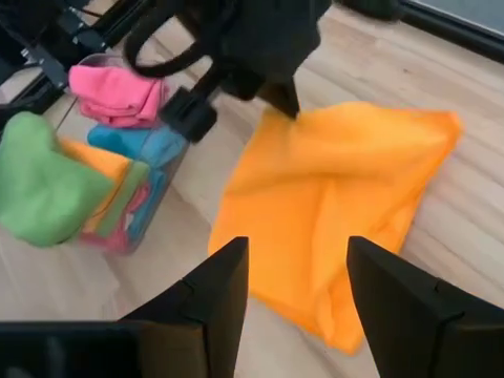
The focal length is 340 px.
Which image direction, left or right, takes a centred tool toward the orange towel at (335,169)? Answer: Right
To move the fabric at (151,146) closer to the middle of the picture, which way would it have to go, right or left? Answer: Right
Where should a text box go to avoid covering the green towel at (39,192), left or right? Answer: Right
After a left-right mirror of this image, would the part of the orange towel at (335,169) sit in the right or left half? Answer: Left
